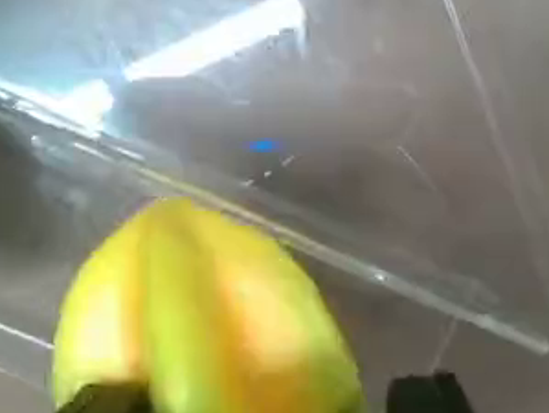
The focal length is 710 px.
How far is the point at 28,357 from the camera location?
0.24 metres

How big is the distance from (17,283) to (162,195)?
57mm

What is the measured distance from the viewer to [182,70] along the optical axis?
0.745ft

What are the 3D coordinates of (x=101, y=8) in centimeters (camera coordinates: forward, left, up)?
(22.5, 5.4, 6.3)

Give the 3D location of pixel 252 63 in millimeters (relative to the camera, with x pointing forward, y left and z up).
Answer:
(226, 7, 46)

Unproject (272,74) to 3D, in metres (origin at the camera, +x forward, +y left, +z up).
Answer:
(0.226, 0.000, 0.042)

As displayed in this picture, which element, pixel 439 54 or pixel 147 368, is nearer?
pixel 147 368

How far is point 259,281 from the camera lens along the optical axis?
163 mm

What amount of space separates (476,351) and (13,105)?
0.17m

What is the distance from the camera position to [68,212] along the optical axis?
0.774 ft

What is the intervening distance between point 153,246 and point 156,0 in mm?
98

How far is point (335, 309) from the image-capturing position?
23.8 centimetres

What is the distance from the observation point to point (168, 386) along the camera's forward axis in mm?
145

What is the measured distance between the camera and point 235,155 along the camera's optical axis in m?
0.23

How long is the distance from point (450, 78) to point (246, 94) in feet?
0.22

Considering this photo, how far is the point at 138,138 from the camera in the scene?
23.1 centimetres

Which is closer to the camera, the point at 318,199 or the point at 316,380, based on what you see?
the point at 316,380

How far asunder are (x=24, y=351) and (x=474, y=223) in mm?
156

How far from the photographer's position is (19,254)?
239mm

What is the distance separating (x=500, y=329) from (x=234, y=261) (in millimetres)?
117

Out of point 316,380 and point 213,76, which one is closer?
point 316,380
